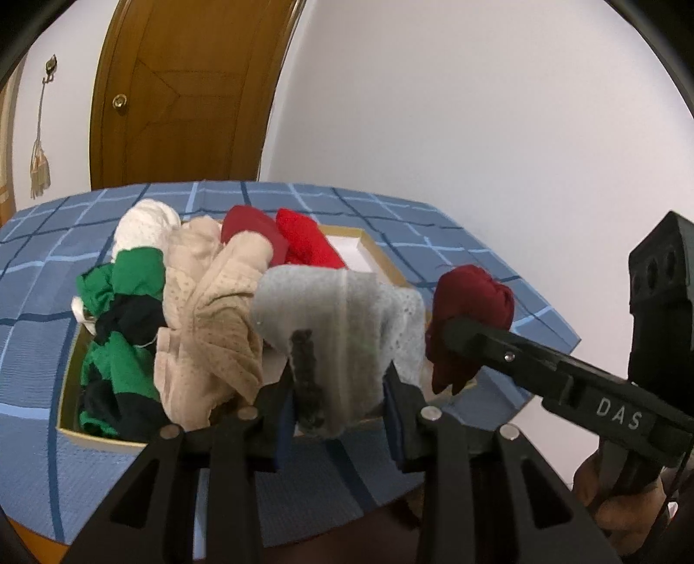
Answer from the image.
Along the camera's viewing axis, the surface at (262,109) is 106.0 centimetres out.
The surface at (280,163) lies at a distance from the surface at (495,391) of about 139.1 centimetres.
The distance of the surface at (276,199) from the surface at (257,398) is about 43.9 centimetres.
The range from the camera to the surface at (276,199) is 45.7 centimetres.
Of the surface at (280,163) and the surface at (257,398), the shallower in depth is the surface at (257,398).
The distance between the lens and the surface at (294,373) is 9.5 centimetres.
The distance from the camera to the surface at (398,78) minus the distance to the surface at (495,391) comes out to 44.3 centimetres.
